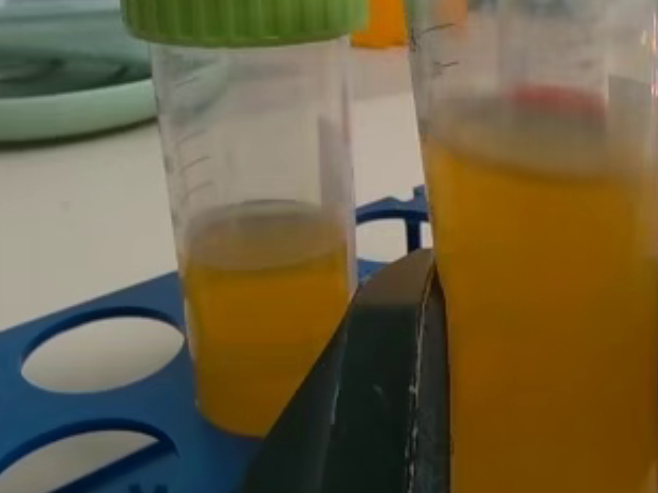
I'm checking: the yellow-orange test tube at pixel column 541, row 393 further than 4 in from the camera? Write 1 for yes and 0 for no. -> 0
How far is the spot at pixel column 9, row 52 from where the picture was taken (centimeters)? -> ~44.5 cm
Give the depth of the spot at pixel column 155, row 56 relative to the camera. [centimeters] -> ~13.2 cm
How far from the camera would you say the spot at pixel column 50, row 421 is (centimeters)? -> ~15.8 cm
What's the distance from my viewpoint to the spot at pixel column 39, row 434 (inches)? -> ~6.1 in
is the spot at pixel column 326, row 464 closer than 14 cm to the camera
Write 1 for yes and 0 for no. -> 1
